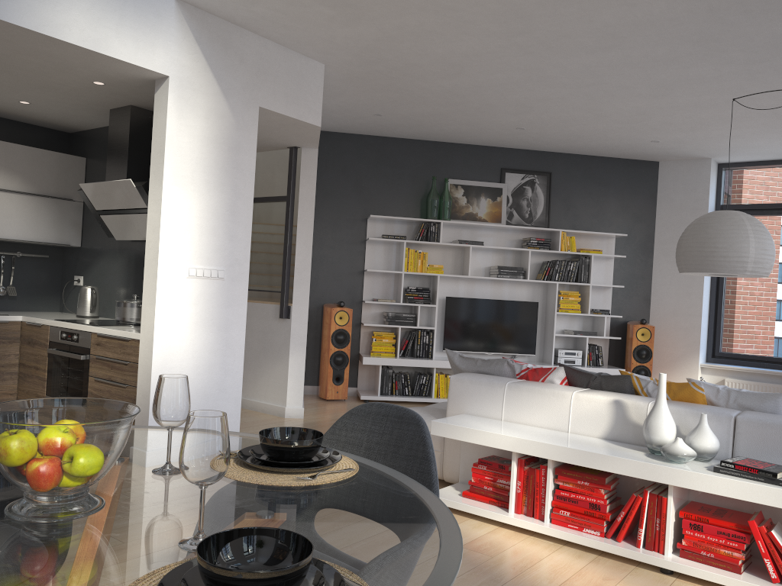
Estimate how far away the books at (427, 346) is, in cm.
769.3
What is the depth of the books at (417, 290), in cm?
769.5
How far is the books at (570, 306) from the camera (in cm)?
793.1
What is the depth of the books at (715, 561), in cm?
310.6
